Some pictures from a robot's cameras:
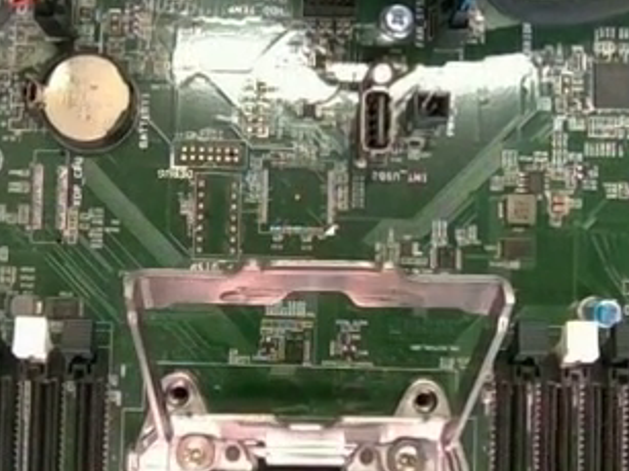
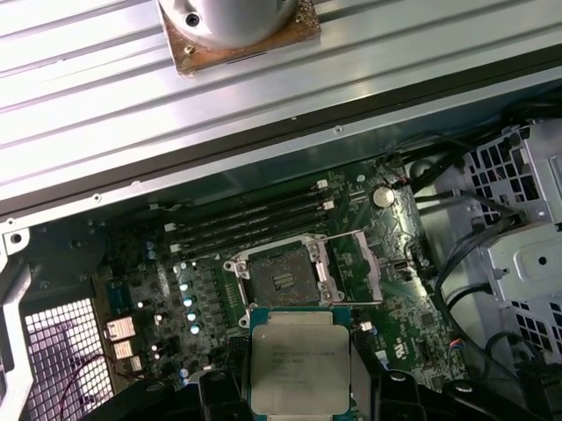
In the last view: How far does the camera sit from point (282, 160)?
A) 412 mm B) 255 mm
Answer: B
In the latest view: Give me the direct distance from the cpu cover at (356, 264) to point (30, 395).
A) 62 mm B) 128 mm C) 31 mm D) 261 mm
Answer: D
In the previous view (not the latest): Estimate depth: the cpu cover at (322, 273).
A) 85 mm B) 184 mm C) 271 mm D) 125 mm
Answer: B
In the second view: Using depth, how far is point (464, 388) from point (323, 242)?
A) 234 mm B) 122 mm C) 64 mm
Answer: A
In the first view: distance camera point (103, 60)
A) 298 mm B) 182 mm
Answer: B
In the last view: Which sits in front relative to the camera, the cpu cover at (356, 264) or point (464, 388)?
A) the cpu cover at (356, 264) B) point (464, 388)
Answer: B
